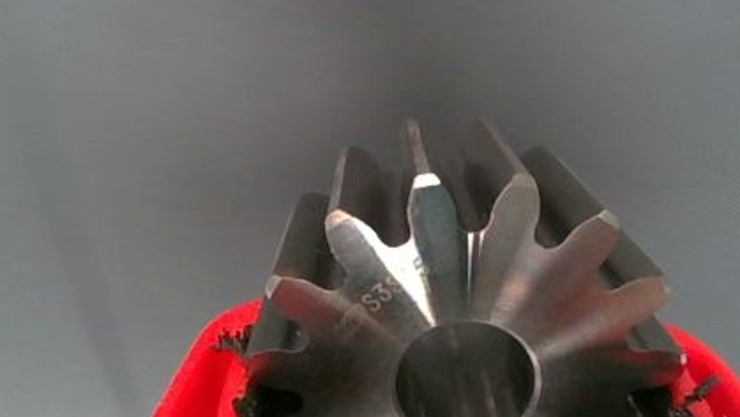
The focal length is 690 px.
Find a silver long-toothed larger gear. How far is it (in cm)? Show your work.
Location: (463, 352)
Edges: (272, 279), (637, 404)
Apparent size = sqrt((637 - 272)**2 + (404 - 279)**2) = 386 px
Actual size ~ 4.4 cm
Distance = focal length * actual size / apparent size = 690 * 4.4 / 386 = 7.9 cm
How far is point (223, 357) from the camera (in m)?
0.08
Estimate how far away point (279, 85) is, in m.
0.18
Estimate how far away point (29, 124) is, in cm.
18.0
